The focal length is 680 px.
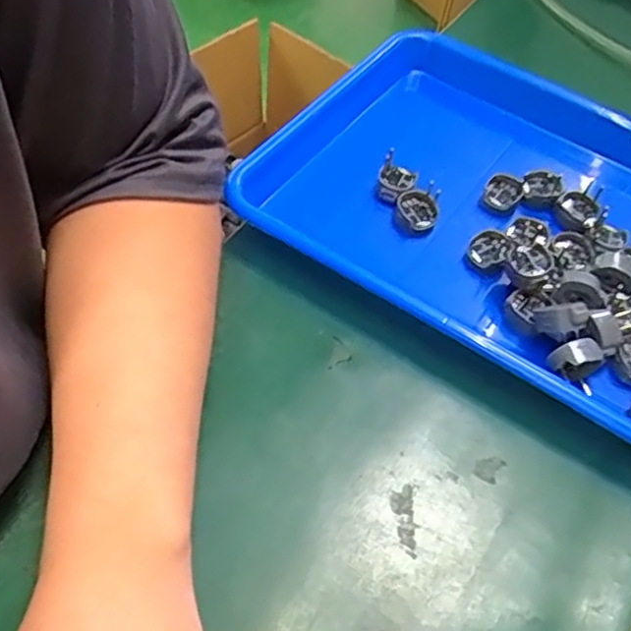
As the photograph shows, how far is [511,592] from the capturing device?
31.5 cm

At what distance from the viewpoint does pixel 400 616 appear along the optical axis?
0.307 m

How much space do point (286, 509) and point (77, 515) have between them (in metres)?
0.100

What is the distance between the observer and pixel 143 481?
283mm

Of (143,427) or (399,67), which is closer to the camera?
(143,427)

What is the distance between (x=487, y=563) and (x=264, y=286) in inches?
7.81

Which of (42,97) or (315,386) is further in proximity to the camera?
(315,386)

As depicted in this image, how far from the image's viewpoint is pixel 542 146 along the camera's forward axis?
523 mm

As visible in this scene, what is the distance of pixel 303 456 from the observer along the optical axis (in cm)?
34.8

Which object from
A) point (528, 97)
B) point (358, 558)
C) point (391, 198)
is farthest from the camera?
point (528, 97)

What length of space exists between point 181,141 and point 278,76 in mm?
910

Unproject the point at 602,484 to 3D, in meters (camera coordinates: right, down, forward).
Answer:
(0.151, 0.089, 0.353)

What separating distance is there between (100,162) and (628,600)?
0.328m

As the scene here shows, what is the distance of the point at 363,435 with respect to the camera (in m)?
0.359

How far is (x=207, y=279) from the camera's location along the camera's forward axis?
0.362m

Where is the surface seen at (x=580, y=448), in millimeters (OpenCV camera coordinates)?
(144, 72, 365)

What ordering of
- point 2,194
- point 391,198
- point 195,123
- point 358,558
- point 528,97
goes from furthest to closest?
1. point 528,97
2. point 391,198
3. point 195,123
4. point 358,558
5. point 2,194

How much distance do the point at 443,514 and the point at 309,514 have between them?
2.62 inches

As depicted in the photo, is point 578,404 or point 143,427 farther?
point 578,404

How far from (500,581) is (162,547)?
0.522 ft

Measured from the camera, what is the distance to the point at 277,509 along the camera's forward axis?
1.084 ft

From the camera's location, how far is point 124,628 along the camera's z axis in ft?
0.782

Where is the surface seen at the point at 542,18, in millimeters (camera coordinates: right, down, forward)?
(218, -285, 654)
